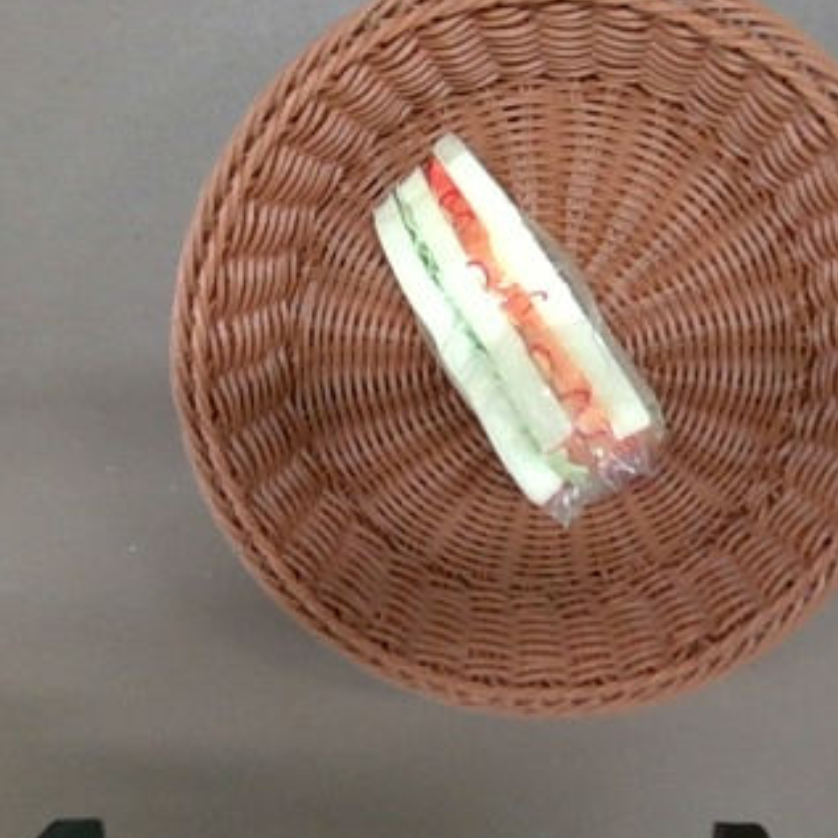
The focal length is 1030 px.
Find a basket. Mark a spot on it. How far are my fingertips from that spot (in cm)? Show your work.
Where the fingertips would meet: at (417, 836), depth: about 16.3 cm
Basket: at (804, 524), depth: about 42.7 cm
Ahead = object depth - fingertip depth = 42.7 - 16.3 = 26.4 cm
Right of the fingertips: about 14.2 cm
Down from the fingertips: about -4.6 cm
Distance = sqrt(ahead^2 + right^2 + down^2) = sqrt(26.4^2 + 14.2^2 + (-4.6)^2) = 30.3 cm
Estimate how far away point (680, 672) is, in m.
0.429
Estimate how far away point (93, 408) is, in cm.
45.3
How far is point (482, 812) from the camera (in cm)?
51.8
